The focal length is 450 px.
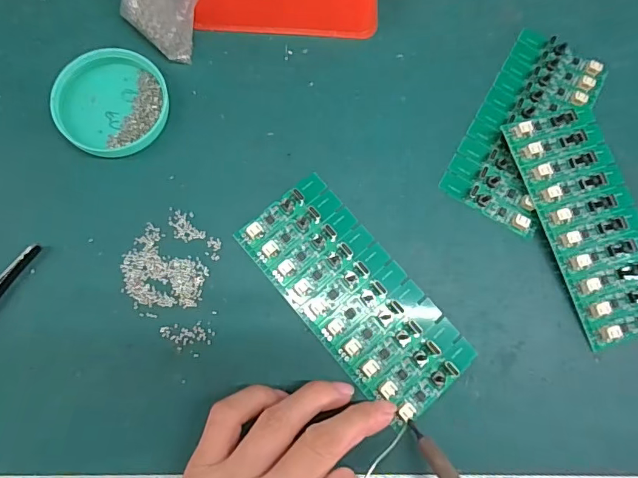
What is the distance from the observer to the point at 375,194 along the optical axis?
27.9 centimetres

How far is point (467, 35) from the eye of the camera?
1.024ft

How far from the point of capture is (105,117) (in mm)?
260

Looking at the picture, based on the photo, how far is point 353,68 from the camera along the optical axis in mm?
295

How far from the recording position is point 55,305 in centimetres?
23.8

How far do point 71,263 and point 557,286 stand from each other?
28.2cm

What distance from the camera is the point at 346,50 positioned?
29.7 centimetres

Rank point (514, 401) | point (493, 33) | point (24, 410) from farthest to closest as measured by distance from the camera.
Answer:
point (493, 33)
point (514, 401)
point (24, 410)

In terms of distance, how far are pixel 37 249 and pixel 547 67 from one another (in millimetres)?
339

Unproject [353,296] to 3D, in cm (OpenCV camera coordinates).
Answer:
(1.9, 3.2, 26.3)

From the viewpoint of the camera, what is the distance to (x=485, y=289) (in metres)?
0.28

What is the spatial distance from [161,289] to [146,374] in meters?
0.04

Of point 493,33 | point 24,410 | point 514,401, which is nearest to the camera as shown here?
point 24,410

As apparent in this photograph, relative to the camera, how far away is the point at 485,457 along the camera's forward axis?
255mm

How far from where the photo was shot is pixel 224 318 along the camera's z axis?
250 millimetres

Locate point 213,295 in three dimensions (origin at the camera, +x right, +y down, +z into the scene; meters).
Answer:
(-0.060, 0.032, 0.252)

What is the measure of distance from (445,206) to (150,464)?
0.22m

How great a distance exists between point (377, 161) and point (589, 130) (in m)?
0.13

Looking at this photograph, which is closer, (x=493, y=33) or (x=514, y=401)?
(x=514, y=401)

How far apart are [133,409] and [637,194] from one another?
0.33 m

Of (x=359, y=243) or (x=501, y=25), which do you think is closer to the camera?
(x=359, y=243)

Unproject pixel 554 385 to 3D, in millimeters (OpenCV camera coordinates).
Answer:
(129, 80, 272)

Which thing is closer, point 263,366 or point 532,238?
point 263,366
